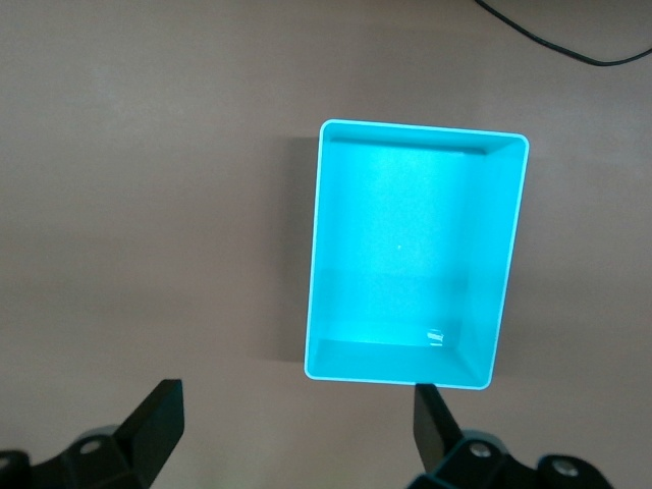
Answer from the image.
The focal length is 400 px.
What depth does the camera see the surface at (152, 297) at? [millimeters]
591
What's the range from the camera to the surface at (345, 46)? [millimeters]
532
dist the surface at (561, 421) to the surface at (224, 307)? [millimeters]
562
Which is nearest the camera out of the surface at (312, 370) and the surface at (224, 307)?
surface at (312, 370)
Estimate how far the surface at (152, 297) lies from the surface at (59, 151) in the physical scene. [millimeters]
245
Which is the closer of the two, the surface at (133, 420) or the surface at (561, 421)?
surface at (133, 420)
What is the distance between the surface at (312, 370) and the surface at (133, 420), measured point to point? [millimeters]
407
